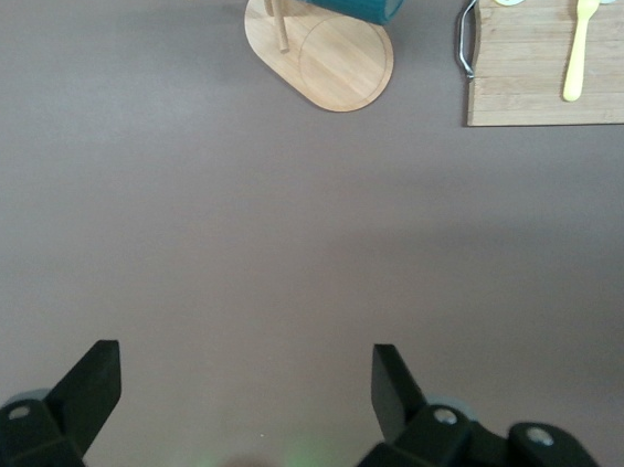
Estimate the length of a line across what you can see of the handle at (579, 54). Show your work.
Real size ≈ 10.4 cm
Edge pixels: (570, 101), (586, 20)
Apparent size = √((586 - 570)² + (101 - 20)²) = 83 px
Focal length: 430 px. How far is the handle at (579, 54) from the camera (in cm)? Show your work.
Depth = focal length · real size / apparent size = 430 · 10.4 / 83 = 53.9 cm
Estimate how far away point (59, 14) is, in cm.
59.2
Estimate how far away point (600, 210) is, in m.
0.619
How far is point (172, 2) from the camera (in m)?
0.586
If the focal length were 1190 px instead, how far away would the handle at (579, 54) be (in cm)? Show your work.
Depth = focal length · real size / apparent size = 1190 · 10.4 / 83 = 149.1 cm
